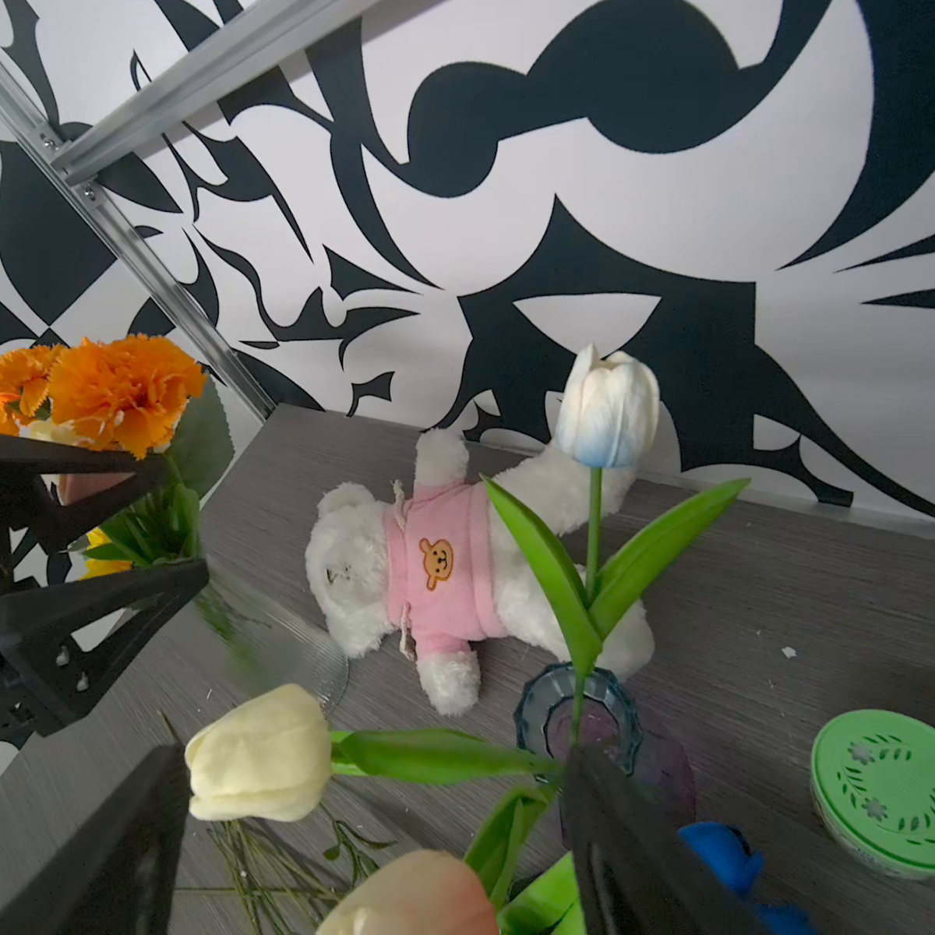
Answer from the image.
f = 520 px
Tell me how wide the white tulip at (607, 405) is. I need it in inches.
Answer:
1.5
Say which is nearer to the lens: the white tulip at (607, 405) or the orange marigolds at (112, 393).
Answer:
white tulip
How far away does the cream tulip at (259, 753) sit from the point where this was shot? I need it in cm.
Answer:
15.2
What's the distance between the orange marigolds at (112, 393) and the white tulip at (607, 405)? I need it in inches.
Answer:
9.1
